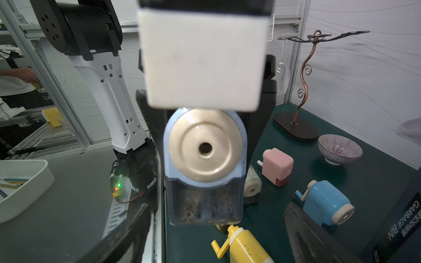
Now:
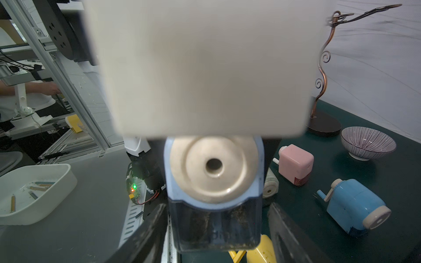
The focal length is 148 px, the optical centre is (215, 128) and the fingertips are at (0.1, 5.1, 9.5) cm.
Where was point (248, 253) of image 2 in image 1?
[231, 247]
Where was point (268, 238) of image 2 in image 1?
[249, 232]
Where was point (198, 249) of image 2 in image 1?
[190, 223]
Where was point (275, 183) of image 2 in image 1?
[258, 183]
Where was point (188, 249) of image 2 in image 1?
[180, 223]
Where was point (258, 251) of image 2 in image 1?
[240, 244]
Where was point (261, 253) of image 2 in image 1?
[242, 245]
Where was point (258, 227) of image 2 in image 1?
[241, 206]
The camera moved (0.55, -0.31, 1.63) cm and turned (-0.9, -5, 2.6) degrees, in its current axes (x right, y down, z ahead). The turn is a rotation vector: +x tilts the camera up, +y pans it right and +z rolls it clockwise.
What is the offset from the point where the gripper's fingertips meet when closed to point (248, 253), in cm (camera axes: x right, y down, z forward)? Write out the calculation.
Same point in image 1: (231, 247)
Lens distortion: small
Corrected for the turn = (231, 247) rotated by (0.9, 5, -2.6) degrees = (249, 244)
Shift in y = 244 - 253 = -9 px, too small to triangulate
Estimated depth ≈ 25.7 cm
Right of the camera ≈ 5.7 cm
Down from the camera ≈ 20.4 cm
From the fingertips = (right, down, depth) - fingertips = (5.7, 20.4, 25.7) - (0.1, 5.1, 9.5) = (5.6, 15.3, 16.2) cm
Is that point where the fingertips would close? no
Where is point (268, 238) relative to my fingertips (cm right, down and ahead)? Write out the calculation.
Same point in image 1: (249, 232)
Lens distortion: small
Corrected for the turn = (249, 232) rotated by (0.9, 5, -2.6) degrees = (267, 229)
Shift in y = 229 - 238 = -9 px, too small to triangulate
Estimated depth ≈ 24.6 cm
Right of the camera ≈ 8.6 cm
Down from the camera ≈ 17.1 cm
From the fingertips = (right, down, depth) - fingertips = (8.6, 17.1, 24.6) - (0.1, 5.1, 9.5) = (8.5, 12.0, 15.1) cm
Is that point where the fingertips would close? no
